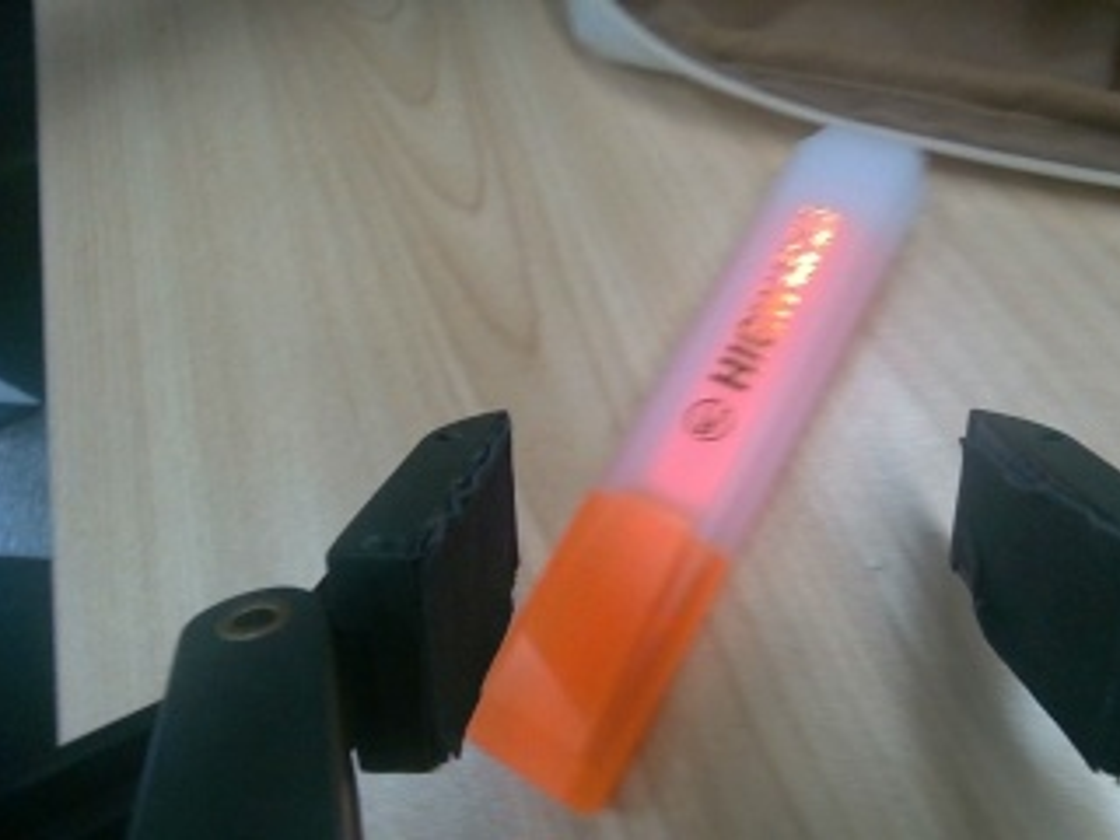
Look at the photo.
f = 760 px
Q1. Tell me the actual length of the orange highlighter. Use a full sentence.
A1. The true length of the orange highlighter, not its pixel size, is 121 millimeters.

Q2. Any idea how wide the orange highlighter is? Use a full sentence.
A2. For the orange highlighter, the width is 23 millimeters.

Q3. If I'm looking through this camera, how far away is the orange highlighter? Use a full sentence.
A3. The range from the camera to the orange highlighter is 114 millimeters.

